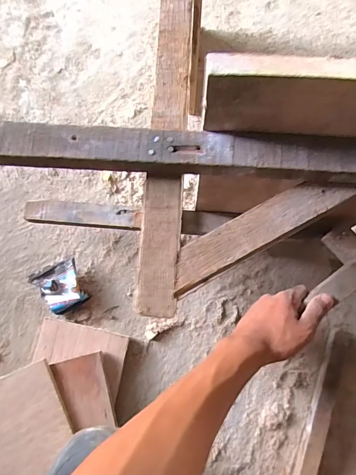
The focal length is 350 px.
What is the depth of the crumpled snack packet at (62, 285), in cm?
52.7
